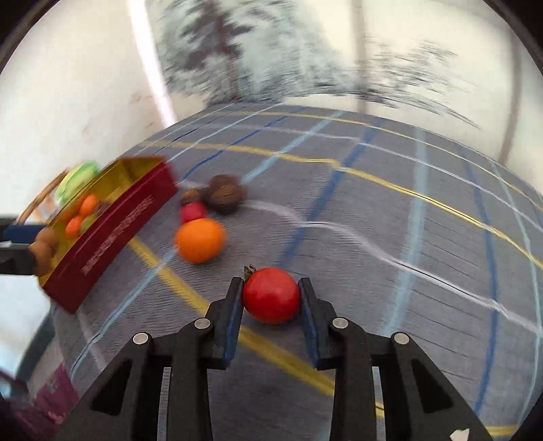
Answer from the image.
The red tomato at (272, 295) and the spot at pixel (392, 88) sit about 25.6 inches from each other.
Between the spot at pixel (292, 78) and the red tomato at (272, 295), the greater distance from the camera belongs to the spot at pixel (292, 78).
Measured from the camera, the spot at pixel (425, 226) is 6.6 inches away.
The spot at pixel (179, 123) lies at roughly 23.3 inches from the camera.
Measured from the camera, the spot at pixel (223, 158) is 12.4 inches away.
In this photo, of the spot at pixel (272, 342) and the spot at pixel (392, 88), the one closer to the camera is the spot at pixel (272, 342).
